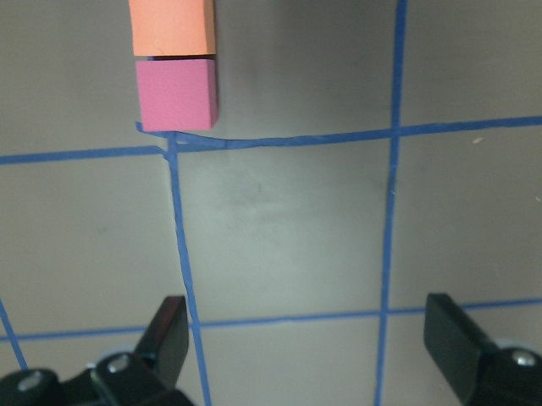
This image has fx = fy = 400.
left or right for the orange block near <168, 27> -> left
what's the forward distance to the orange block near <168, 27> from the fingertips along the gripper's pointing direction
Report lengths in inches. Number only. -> 7.1
